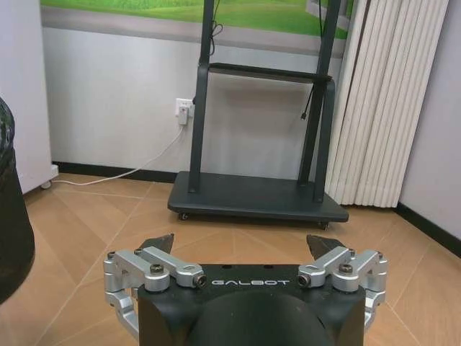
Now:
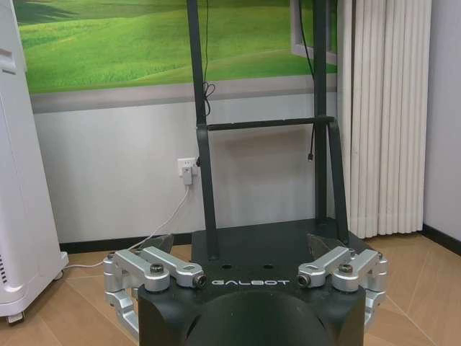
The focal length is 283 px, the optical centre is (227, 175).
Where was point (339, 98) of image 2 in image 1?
[343, 63]
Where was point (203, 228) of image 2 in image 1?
[187, 169]
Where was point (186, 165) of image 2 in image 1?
[184, 105]
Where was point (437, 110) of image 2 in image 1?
[434, 91]
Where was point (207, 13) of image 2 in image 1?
out of view
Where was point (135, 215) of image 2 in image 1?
[127, 146]
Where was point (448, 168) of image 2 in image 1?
[431, 149]
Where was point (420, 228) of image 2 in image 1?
[394, 206]
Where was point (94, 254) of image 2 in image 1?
[83, 176]
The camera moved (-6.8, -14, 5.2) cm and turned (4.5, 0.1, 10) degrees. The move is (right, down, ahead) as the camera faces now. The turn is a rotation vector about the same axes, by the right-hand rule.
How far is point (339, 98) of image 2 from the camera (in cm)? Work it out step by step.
Match in image 1: (343, 63)
Lens distortion: small
With the camera's turn undone = (343, 63) rotated by (-4.5, -0.1, -10) degrees = (320, 70)
Parallax in y = 70 − 98 = -28 px
Pixels from centre = 70 − 175 = -105 px
Depth = (focal length × move down − pixels from centre × move ahead) ÷ parallax = (283 × (-14) − (-105) × 5.2) ÷ (-28) = (-3962 − (-546)) ÷ (-28) = -3416 ÷ (-28) = 122.0 cm
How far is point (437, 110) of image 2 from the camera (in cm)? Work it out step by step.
Match in image 1: (434, 91)
Lens distortion: small
With the camera's turn undone = (434, 91) rotated by (-4.5, -0.1, -10) degrees = (413, 81)
Parallax in y = 81 − 110 = -29 px
Pixels from centre = 81 − 175 = -94 px
Depth = (focal length × move down − pixels from centre × move ahead) ÷ parallax = (283 × (-14) − (-94) × 5.2) ÷ (-29) = (-3962 − (-488.8)) ÷ (-29) = -3473.2 ÷ (-29) = 119.8 cm
